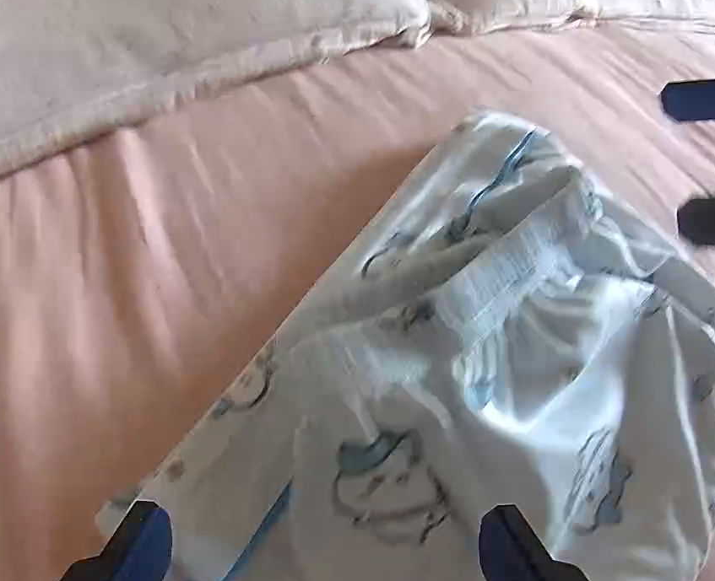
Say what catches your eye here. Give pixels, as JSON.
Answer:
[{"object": "folded pale-blue garment", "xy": [457, 436]}]

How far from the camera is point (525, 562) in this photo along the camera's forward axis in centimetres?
8.0

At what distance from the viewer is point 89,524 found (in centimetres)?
13.0

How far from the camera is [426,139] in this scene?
24.0 centimetres

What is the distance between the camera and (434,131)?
0.801ft

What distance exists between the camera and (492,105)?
265 mm

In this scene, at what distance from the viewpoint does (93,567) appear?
72 millimetres
